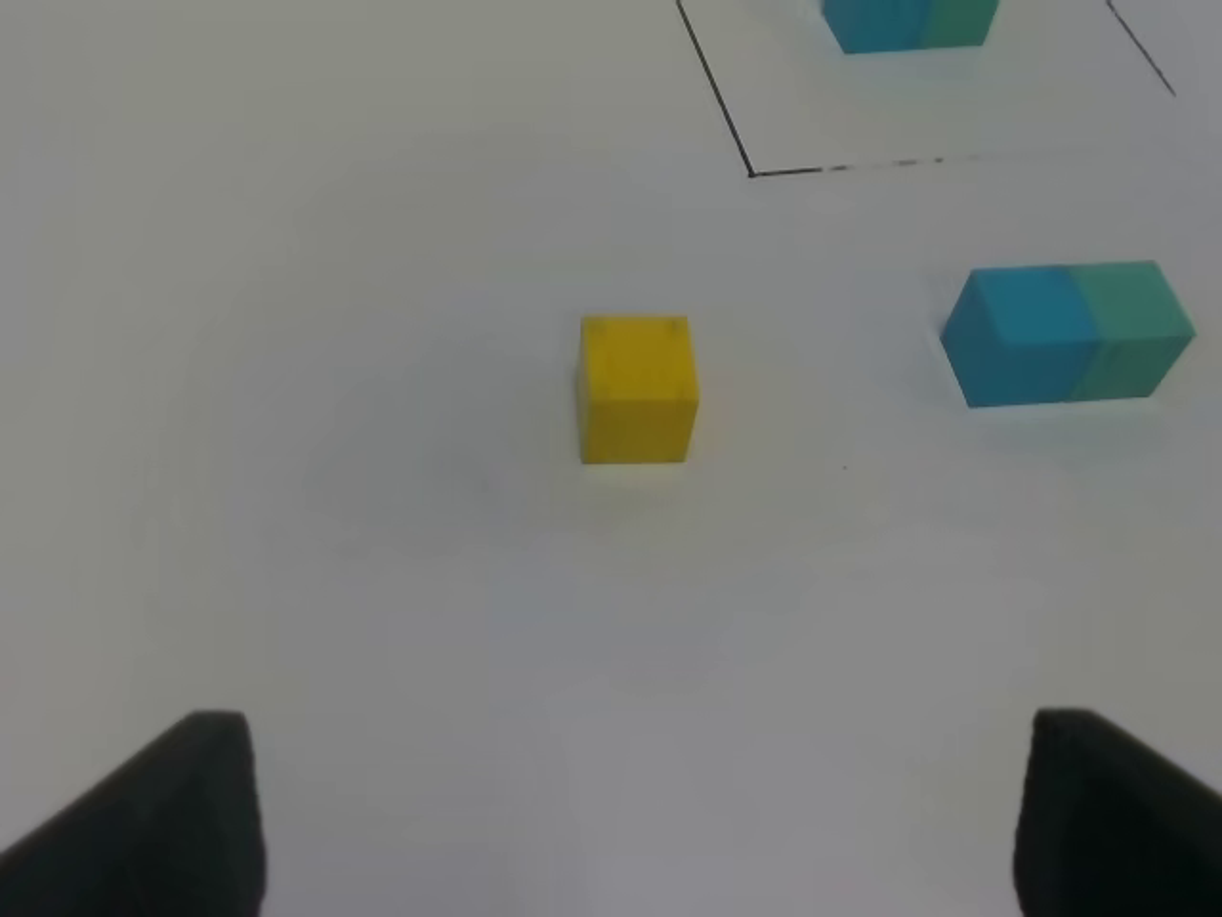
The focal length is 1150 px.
If the camera pans left, does the teal-green cube near (1142, 323) leave the frame later or earlier than whatever is at the centre right now? -> Earlier.
Assuming the lens faces north, is the yellow cube near (638, 390) east or west of the sky-blue cube near (1020, 335)? -> West.
Would the teal-green cube near (1142, 323) get closer to the centre if the camera's view shifted right? -> Yes.
